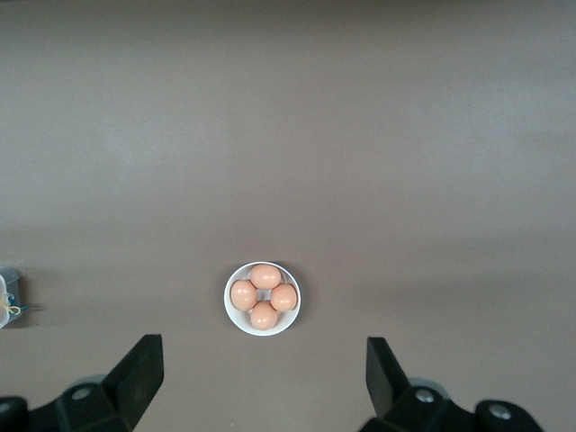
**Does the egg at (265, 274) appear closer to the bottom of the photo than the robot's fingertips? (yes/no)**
No.

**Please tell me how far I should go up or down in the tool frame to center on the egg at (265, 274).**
0.071 m down.

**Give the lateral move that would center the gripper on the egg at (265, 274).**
0.024 m to the left.

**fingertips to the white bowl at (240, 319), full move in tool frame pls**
0.064 m to the left, 0.147 m down, 0.376 m forward.

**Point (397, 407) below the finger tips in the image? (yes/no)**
Yes.

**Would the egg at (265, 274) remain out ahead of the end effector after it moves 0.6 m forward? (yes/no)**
No.

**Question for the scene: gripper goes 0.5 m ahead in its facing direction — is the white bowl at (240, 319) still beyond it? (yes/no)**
No.

